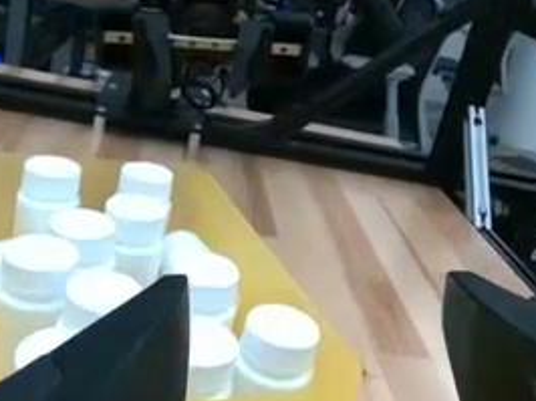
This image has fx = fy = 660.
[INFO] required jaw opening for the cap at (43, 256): 3 centimetres
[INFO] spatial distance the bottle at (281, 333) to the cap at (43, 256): 12 centimetres
